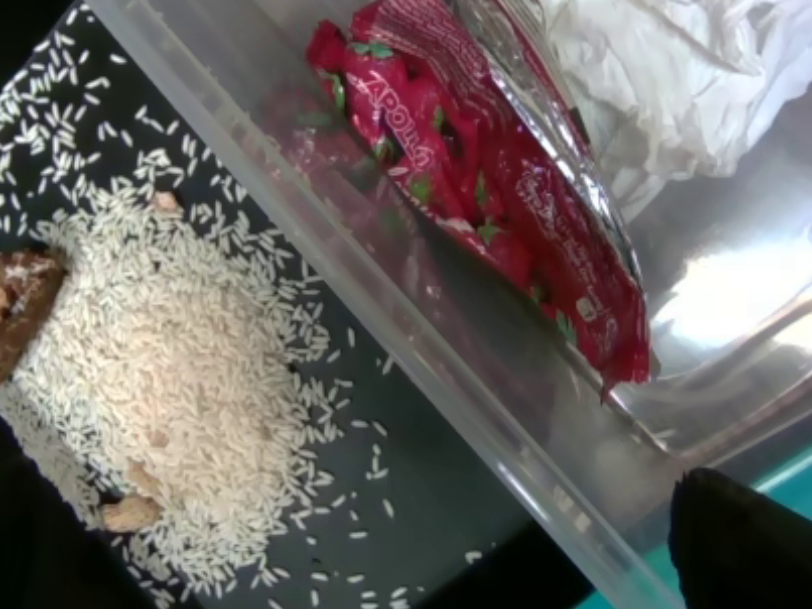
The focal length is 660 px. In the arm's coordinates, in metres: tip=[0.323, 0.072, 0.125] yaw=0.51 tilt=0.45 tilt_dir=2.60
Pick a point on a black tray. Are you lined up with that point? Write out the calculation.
Black tray: at (1, 3)
Where the gripper would land: (448, 338)
Error right in the picture ≈ -0.156 m
Error up in the picture ≈ 0.115 m
Picture right, in the arm's axes = (cos(yaw), sin(yaw)) = (cos(0.51), sin(0.51)) = (0.873, 0.488)
Picture up, in the arm's axes = (-sin(yaw), cos(yaw)) = (-0.488, 0.873)
Move = error right * picture right + error up * picture up = -0.156 * (0.873, 0.488) + 0.115 * (-0.488, 0.873) = (-0.192, 0.024) m
Goal = tip + move = (0.323, 0.072) + (-0.192, 0.024) = (0.131, 0.096) m
Length of the move = sqrt((-0.192)^2 + 0.024^2) = 0.193 m
Lined up (within 0.02 m)? 0.193 >= 0.02, so no
